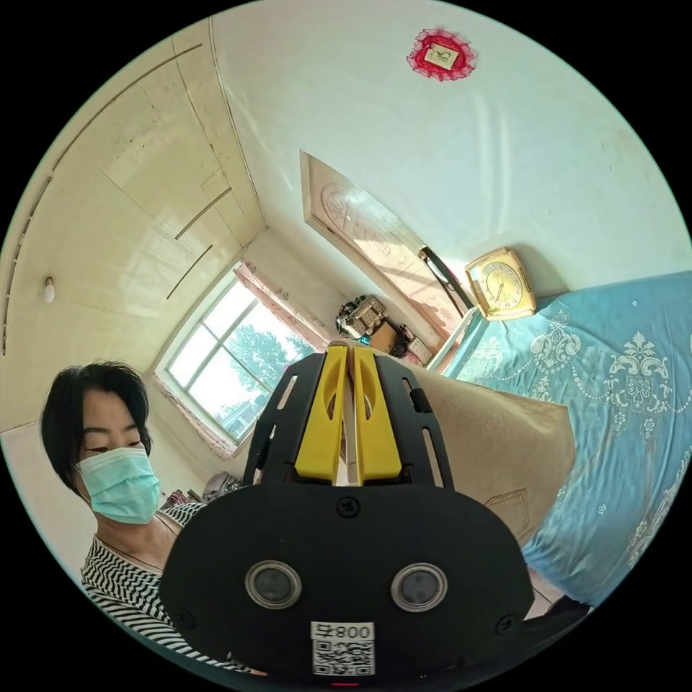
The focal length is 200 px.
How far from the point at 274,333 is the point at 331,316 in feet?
3.347

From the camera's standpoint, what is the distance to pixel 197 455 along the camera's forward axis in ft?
8.980

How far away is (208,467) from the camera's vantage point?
2.762 metres

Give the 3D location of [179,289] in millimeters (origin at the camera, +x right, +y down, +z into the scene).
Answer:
(-2403, -868, 2175)

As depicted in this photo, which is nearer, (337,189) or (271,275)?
(337,189)

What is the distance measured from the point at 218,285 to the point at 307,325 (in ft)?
5.626

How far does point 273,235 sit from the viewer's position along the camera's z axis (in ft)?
9.115

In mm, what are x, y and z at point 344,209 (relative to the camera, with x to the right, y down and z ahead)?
(-36, -1133, 1391)

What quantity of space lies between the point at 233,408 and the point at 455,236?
382.5cm

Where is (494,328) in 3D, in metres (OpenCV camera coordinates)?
(0.738, -0.115, 0.865)

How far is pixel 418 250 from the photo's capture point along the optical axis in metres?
1.226

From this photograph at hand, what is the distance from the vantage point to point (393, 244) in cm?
136.2

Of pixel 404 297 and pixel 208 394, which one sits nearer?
pixel 404 297

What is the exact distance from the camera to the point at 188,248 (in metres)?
1.795

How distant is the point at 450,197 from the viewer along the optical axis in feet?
2.200

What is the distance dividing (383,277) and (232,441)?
11.859ft

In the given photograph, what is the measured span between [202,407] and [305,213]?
357.5 cm

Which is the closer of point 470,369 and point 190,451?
point 470,369

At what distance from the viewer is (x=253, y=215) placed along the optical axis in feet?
7.524

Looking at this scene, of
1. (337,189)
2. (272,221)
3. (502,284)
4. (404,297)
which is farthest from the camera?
(272,221)

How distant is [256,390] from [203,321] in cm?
157.4

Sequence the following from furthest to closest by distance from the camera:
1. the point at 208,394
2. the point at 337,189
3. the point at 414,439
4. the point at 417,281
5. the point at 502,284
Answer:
1. the point at 208,394
2. the point at 417,281
3. the point at 337,189
4. the point at 502,284
5. the point at 414,439

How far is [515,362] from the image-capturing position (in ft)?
2.065
